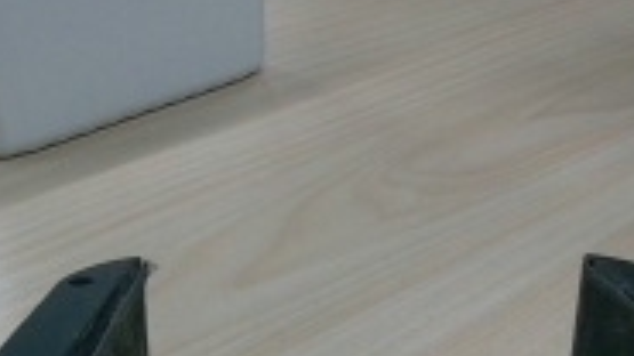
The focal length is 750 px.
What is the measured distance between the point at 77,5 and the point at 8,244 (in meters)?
0.092

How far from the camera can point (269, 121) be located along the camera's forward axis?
11.98 inches

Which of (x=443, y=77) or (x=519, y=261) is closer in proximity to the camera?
(x=519, y=261)

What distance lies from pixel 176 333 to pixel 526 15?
30.7 cm

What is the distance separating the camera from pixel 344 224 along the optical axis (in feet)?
0.780

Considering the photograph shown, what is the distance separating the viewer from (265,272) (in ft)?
0.704

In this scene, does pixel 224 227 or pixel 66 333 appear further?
pixel 224 227

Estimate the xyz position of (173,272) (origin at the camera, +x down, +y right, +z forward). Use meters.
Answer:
(0.028, -0.042, 0.215)

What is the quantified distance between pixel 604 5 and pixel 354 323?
1.050 ft

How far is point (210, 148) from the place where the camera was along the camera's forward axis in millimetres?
284

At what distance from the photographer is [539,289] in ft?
0.683

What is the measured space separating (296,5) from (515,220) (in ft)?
0.806

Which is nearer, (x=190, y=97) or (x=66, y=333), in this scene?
(x=66, y=333)

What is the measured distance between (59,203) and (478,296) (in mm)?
141

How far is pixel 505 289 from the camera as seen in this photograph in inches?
8.19

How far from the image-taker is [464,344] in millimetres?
188

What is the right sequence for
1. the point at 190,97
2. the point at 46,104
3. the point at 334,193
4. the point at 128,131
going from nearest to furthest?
the point at 334,193 → the point at 46,104 → the point at 128,131 → the point at 190,97

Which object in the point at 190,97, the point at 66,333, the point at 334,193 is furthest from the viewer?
the point at 190,97

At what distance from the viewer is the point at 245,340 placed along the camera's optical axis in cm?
18.9

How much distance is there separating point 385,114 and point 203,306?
13.9 cm

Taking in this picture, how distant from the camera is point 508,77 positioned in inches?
13.57

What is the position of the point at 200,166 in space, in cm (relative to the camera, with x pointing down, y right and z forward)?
(-0.4, -4.2, 27.2)

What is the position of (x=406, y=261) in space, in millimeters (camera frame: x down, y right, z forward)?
(25, 26, 219)
